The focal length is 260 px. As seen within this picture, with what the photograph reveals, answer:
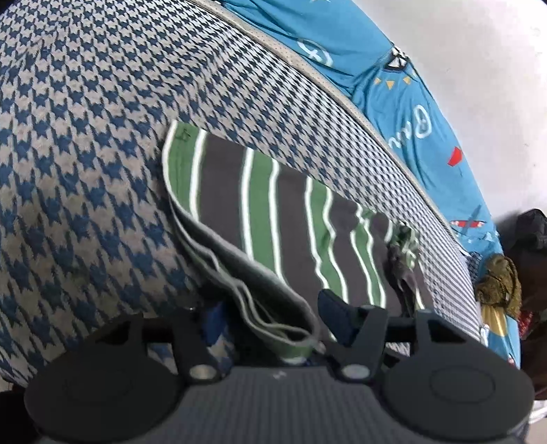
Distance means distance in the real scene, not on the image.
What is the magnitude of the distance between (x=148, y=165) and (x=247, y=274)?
105 mm

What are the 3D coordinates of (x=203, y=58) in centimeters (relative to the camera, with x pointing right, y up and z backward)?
(-8.1, 18.8, -24.9)

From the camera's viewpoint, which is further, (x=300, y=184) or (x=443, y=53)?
(x=443, y=53)

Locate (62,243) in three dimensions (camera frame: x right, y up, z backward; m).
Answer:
(-0.121, -0.010, -0.112)

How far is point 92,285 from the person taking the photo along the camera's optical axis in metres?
0.117

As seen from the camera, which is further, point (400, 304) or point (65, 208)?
point (400, 304)

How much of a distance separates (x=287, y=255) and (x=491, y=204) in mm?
988

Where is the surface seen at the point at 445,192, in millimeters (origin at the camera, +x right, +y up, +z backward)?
(498, 94, -636)

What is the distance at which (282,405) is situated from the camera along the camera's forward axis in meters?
0.047

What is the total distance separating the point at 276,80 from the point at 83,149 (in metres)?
0.287

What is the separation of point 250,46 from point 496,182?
0.898 meters

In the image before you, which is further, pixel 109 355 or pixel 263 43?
pixel 263 43

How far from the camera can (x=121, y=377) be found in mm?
50

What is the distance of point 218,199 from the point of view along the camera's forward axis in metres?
0.194

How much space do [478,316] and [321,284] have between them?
89.1 centimetres

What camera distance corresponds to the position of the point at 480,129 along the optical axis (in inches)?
21.11

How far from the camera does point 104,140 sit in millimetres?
152

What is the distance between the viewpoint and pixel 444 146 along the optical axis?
21.35 inches

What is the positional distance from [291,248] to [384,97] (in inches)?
17.03

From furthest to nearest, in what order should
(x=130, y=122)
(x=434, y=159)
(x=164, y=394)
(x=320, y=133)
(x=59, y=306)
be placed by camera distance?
(x=434, y=159) > (x=320, y=133) > (x=130, y=122) > (x=59, y=306) > (x=164, y=394)

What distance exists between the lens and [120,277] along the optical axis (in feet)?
0.428

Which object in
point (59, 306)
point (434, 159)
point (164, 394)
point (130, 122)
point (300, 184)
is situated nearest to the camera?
point (164, 394)

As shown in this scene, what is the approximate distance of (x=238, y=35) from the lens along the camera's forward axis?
336mm
